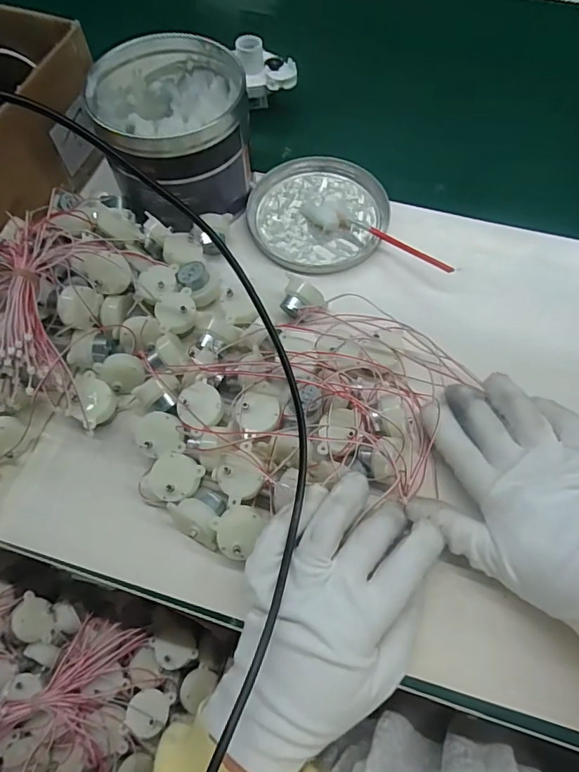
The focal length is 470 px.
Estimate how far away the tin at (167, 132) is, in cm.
41.8
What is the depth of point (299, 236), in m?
0.43
